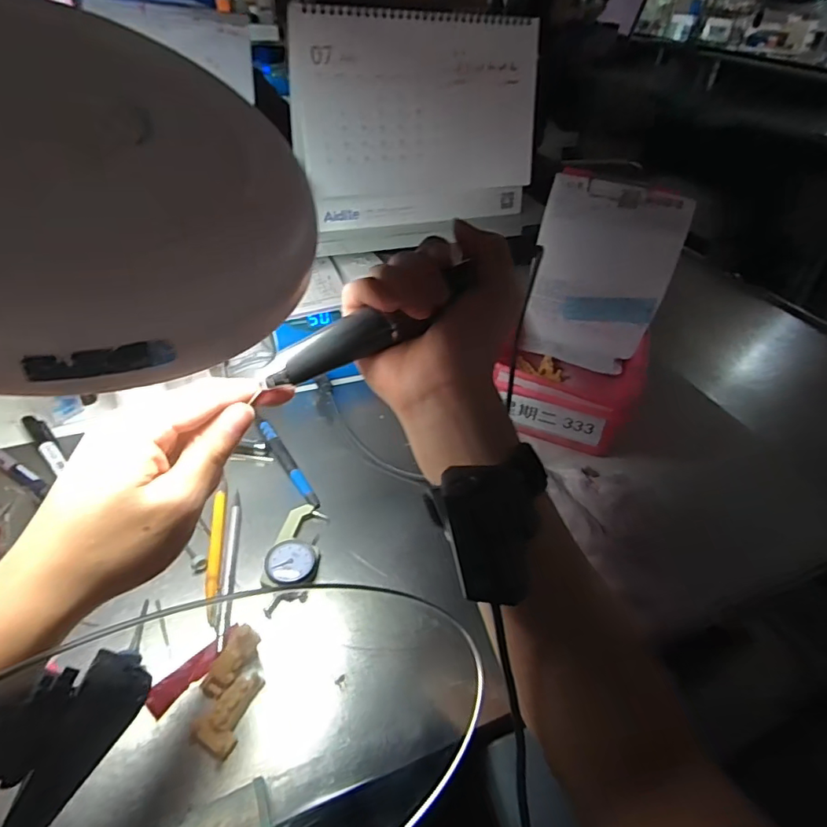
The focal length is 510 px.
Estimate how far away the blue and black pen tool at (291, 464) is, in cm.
47.9
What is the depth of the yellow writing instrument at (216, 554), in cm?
40.1
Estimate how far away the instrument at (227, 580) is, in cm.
39.2
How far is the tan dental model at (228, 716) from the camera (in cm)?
31.6
